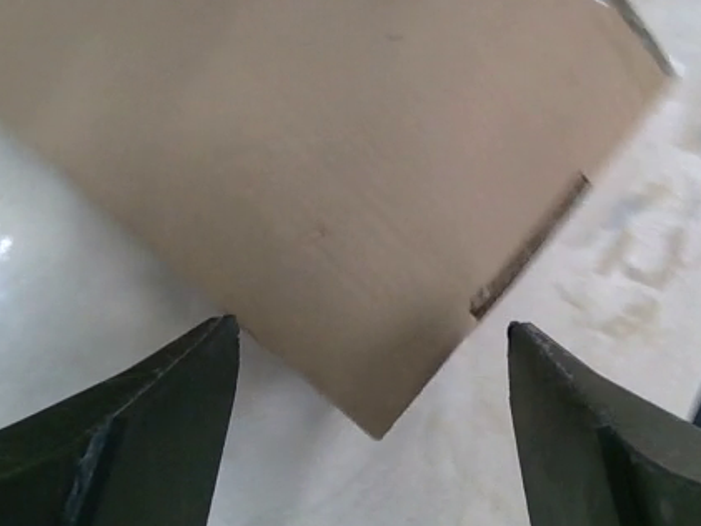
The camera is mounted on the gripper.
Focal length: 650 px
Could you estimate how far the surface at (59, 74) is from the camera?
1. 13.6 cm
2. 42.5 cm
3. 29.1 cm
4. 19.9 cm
1

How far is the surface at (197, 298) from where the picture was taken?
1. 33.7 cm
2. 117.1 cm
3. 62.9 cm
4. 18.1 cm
4

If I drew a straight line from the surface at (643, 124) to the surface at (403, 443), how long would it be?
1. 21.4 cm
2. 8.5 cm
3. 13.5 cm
3

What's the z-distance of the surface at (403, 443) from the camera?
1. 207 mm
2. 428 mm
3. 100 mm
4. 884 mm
1

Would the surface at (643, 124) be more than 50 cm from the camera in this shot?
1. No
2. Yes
1

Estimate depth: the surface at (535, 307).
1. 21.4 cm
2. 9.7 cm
1

